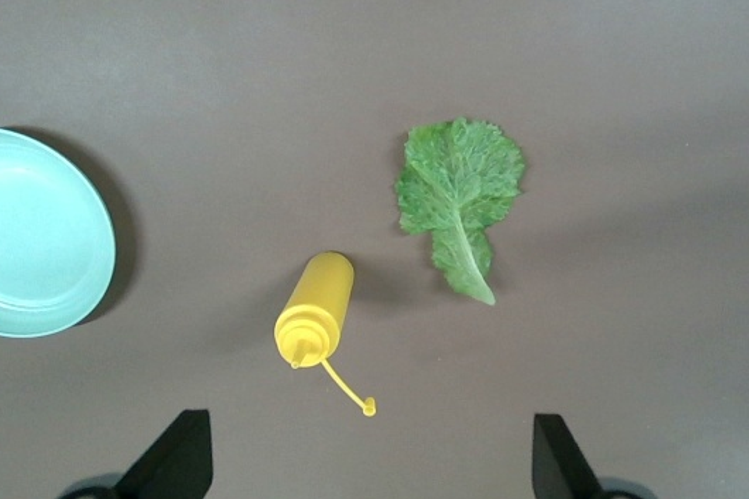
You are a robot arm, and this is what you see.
To be in line with the green lettuce leaf, the fingertips should slide 5.4 centimetres to the right.
Counting only the direction the gripper points, the green lettuce leaf is ahead of the jaw tips by 33.6 centimetres.
Counting only the direction the gripper points, the yellow squeeze bottle is ahead of the jaw tips by 23.1 centimetres.
The side-to-side move that centers the gripper on the yellow squeeze bottle is 6.1 centimetres to the left.
Measured in the wrist cam image, the green lettuce leaf's vertical distance from the end effector's aim line is 5.4 centimetres up.
